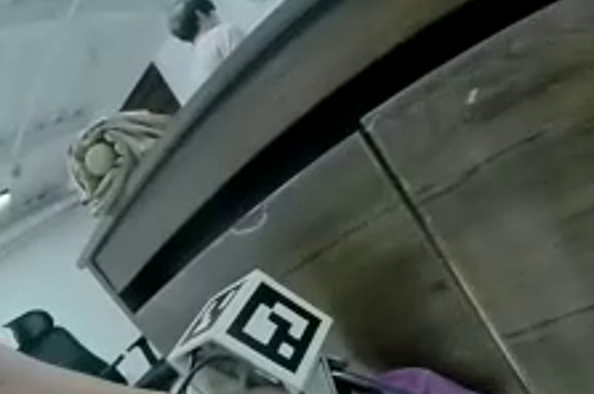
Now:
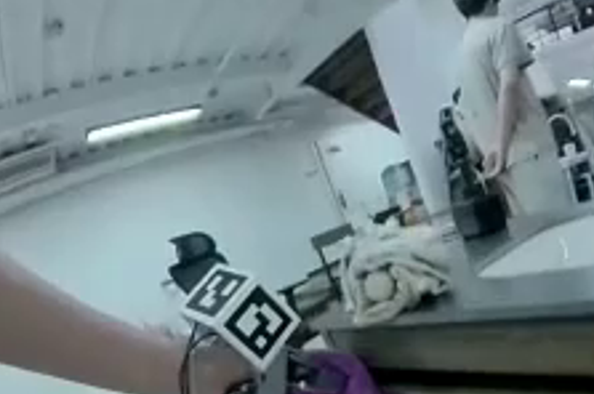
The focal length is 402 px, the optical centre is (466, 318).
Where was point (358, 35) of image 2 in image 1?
[150, 70]
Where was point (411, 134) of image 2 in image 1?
hidden
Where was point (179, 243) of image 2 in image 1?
[19, 327]
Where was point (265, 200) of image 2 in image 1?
hidden
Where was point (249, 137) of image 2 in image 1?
[68, 211]
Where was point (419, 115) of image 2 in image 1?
hidden
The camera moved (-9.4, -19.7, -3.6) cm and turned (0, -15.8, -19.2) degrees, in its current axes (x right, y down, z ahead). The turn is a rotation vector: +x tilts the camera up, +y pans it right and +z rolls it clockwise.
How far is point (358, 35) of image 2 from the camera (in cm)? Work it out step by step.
In image 1: (150, 70)
Lens distortion: too large to triangulate
Depth: about 348.8 cm
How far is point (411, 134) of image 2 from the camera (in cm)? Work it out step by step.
In image 1: hidden, so can't triangulate
Depth: about 362.1 cm
